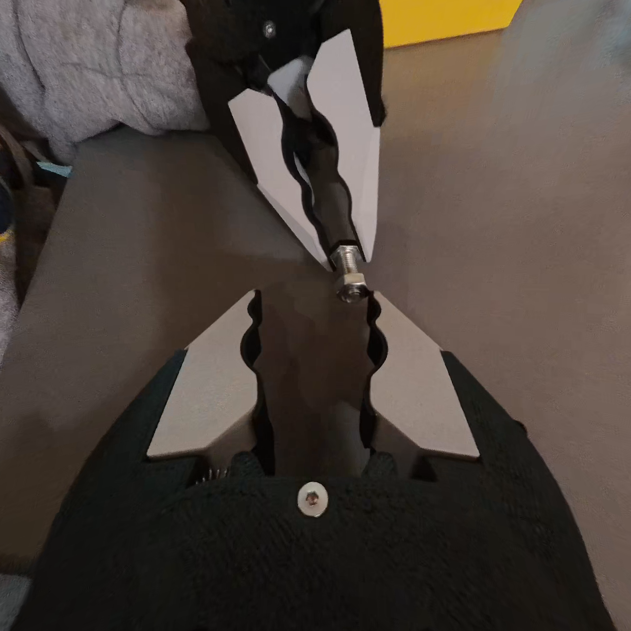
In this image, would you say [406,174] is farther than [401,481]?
Yes

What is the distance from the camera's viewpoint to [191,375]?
8.3cm

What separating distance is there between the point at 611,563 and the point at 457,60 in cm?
37.0

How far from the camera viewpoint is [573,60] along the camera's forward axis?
24.0cm

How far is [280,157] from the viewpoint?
140 mm

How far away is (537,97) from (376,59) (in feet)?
0.676

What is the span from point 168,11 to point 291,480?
270mm

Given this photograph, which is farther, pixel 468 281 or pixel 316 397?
pixel 468 281

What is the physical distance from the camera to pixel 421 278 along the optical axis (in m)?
0.171

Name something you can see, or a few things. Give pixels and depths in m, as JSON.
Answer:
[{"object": "bolt", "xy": [345, 261], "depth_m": 0.147}, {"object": "nut", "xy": [351, 289], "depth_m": 0.137}]

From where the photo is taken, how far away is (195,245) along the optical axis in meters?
0.186

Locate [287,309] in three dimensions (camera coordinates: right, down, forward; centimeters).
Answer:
(-1.7, -0.4, 16.7)

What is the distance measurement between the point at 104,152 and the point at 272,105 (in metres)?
0.182

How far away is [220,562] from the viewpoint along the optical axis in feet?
0.139

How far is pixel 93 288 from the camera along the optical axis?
177 mm

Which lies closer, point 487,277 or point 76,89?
point 487,277

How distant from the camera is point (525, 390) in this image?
144 mm

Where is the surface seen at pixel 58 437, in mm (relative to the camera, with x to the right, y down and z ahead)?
(-140, 66, 144)
